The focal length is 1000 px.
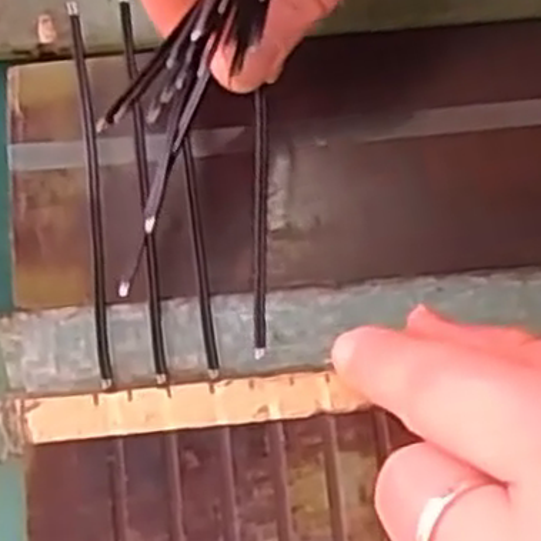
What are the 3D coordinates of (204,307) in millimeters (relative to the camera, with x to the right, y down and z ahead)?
(-16, 9, 243)

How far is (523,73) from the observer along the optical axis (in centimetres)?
26.3

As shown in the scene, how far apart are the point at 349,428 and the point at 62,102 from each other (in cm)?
11.0

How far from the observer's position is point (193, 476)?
0.747 feet

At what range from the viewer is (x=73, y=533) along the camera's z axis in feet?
0.731

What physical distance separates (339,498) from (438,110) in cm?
10.1

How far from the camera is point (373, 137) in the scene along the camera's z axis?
25.5 centimetres

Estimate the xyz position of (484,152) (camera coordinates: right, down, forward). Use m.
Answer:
(0.054, -0.030, 0.255)

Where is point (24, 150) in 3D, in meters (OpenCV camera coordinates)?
(-0.062, -0.030, 0.252)

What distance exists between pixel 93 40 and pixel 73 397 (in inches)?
3.68

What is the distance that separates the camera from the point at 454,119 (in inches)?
10.12

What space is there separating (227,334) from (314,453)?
0.116 feet

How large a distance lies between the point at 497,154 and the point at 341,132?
4.0cm

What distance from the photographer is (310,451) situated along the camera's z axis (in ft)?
0.754

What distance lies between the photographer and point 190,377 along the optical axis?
237mm

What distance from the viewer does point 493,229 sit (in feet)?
0.822

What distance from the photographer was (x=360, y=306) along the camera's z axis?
24.4cm

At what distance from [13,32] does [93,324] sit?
81 mm
